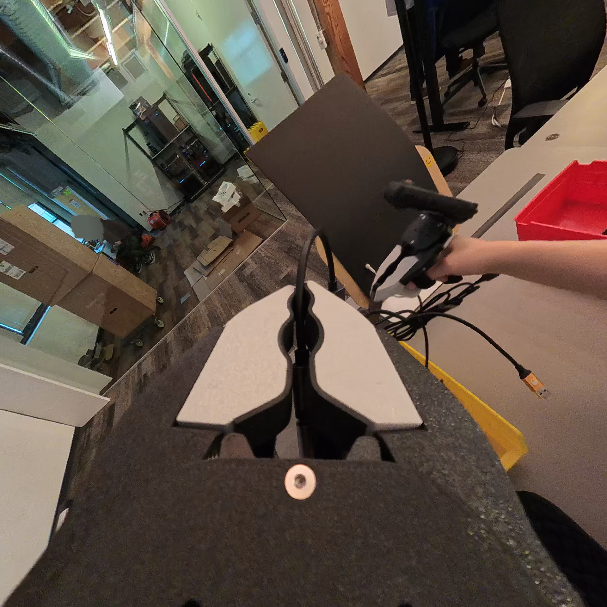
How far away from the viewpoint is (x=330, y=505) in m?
0.046

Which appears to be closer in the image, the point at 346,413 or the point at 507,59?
the point at 346,413

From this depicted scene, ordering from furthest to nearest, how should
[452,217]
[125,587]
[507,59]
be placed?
[507,59] → [452,217] → [125,587]

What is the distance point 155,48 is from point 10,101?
2.624 meters

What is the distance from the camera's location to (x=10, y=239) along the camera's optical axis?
6.946ft

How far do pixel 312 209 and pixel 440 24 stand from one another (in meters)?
3.022

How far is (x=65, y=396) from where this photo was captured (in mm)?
2500

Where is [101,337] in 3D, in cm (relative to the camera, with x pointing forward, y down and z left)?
(393.6, 52.0, 312.0)

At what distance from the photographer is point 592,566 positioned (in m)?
0.337

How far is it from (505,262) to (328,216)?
32.7cm

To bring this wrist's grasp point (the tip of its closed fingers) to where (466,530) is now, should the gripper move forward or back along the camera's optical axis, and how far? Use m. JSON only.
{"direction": "back", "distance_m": 0.100}

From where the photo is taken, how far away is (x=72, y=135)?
4886mm

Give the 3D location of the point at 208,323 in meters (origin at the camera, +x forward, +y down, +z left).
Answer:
(2.612, 0.209, 0.978)

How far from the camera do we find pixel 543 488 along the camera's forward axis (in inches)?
15.99

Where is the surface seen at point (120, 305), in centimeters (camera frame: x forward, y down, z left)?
(275.9, 1.9, 198.5)

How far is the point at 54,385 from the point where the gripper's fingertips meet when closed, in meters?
3.362

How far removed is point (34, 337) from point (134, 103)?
471.5 centimetres

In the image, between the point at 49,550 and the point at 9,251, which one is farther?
the point at 9,251

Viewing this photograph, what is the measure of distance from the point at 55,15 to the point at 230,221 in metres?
3.725

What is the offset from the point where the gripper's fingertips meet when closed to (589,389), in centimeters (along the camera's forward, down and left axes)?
(30.1, 15.8, -50.0)

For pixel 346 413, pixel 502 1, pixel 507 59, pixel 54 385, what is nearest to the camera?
pixel 346 413

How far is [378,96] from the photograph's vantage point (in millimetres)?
3877

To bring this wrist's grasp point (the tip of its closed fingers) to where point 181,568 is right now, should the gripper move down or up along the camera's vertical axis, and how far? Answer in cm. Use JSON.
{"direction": "down", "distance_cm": 4.9}

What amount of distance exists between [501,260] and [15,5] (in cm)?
481.8

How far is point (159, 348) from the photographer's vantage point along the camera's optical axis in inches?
112.43

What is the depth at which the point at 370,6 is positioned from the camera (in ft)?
13.278

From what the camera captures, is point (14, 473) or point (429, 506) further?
point (14, 473)
